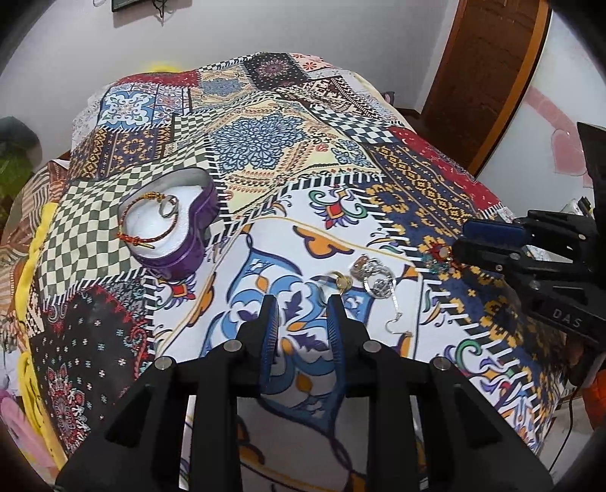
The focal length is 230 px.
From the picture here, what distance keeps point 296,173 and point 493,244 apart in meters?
0.17

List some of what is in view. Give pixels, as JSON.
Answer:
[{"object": "ring", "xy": [168, 206]}]

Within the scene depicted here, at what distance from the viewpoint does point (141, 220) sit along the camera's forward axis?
0.17 metres

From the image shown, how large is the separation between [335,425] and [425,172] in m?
0.28

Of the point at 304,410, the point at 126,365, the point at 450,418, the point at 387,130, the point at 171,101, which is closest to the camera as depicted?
the point at 450,418

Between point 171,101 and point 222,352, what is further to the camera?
point 171,101

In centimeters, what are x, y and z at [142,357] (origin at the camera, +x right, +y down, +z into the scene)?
(-11.7, 8.3, 12.4)

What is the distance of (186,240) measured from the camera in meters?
0.15

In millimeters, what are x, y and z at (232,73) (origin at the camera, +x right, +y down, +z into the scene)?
(-207, -498, 522)

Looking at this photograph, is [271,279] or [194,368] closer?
[194,368]

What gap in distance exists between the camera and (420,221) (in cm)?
18.1

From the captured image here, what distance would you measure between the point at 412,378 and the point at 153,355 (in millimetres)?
160

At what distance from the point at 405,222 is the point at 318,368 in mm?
128

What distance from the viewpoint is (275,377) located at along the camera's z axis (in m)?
0.10

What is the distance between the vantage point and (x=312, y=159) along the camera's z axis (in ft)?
0.70

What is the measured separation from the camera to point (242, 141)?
26.2cm

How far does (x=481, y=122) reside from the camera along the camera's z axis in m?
1.12

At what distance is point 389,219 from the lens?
175 millimetres
